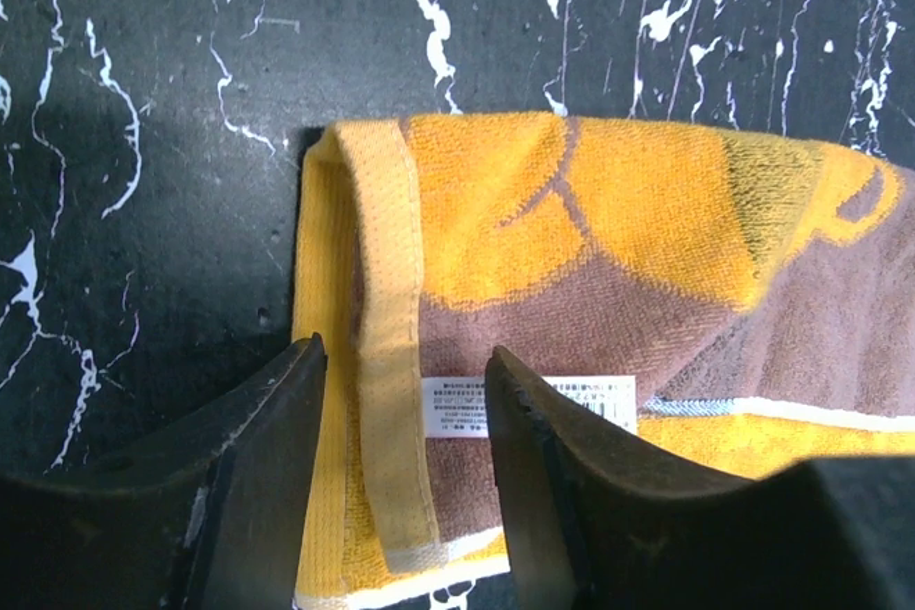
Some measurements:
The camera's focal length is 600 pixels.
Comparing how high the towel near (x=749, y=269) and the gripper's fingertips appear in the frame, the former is higher.
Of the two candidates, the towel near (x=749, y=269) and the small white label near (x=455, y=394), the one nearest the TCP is the small white label.
